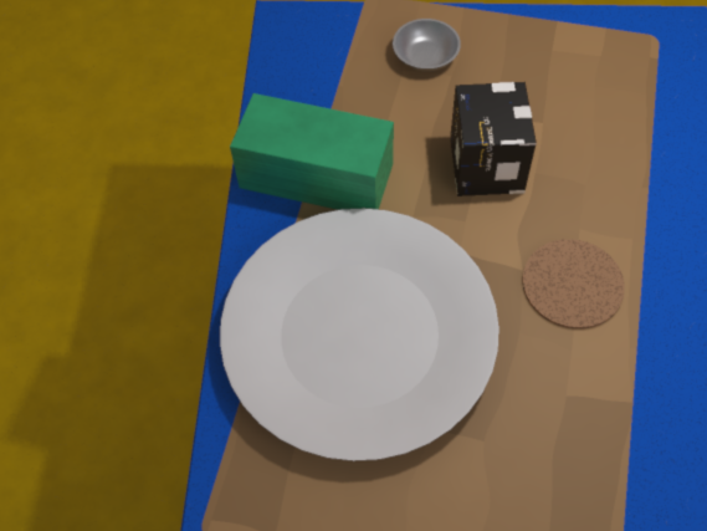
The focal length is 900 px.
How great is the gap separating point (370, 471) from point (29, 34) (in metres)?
1.502

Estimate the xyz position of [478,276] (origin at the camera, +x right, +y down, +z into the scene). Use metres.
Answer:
(0.125, 0.011, 0.900)

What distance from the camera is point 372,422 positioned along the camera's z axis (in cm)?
84.2

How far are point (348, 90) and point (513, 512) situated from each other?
51.5cm

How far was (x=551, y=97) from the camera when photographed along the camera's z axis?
104.2cm

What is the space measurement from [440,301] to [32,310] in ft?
3.170

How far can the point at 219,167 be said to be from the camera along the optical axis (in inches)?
69.29

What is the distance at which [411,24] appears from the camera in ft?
3.533

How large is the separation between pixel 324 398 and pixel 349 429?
4.2cm

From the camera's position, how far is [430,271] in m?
0.919

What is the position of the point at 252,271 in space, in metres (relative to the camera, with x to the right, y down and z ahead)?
(-0.102, 0.006, 0.913)

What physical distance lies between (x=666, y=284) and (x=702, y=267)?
1.74 inches

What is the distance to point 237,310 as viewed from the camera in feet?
2.929

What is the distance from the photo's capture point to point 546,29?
1097 mm

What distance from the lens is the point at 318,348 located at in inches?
34.90

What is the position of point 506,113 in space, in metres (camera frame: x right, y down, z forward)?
(0.156, -0.155, 0.918)

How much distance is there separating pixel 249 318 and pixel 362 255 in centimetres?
13.5

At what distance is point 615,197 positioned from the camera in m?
0.971
